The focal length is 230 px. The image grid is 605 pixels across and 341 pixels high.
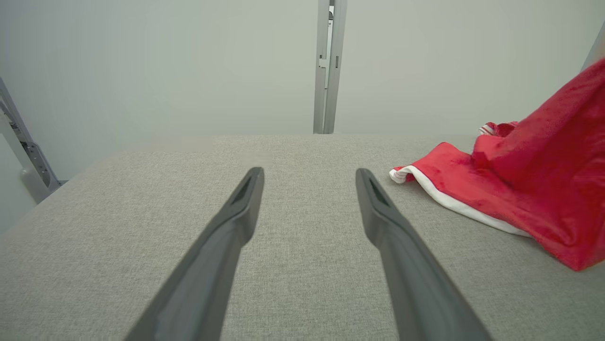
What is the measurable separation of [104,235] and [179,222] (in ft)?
0.28

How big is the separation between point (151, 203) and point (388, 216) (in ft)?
1.05

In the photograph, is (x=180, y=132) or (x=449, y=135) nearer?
(x=449, y=135)

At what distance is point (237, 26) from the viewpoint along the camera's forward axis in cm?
66.3

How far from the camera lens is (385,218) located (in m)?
0.08

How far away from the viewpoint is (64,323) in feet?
0.58

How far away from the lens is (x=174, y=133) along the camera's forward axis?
2.647 feet

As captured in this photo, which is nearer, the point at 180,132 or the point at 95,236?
the point at 95,236

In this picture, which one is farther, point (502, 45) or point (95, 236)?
point (502, 45)

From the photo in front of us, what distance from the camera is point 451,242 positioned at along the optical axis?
0.25 meters

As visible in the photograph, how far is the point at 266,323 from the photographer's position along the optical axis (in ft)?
0.61

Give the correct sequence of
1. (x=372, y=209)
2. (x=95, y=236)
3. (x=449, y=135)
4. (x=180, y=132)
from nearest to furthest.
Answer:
(x=372, y=209), (x=95, y=236), (x=449, y=135), (x=180, y=132)

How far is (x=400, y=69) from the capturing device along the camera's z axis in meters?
0.76

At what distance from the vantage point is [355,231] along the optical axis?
26.3cm

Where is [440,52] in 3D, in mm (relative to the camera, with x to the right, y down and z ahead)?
(456, -361, 744)

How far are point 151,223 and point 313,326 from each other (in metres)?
0.22

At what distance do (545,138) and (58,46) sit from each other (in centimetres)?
112.5

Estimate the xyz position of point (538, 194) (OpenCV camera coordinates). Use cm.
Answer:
(29.7, 4.1, 27.6)

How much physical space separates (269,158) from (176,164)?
158 millimetres

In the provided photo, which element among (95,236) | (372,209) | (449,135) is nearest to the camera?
(372,209)

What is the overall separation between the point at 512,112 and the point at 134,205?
1228 millimetres

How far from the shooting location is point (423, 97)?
0.82 meters

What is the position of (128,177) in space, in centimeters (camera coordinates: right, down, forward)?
(-27.5, 2.4, 35.9)
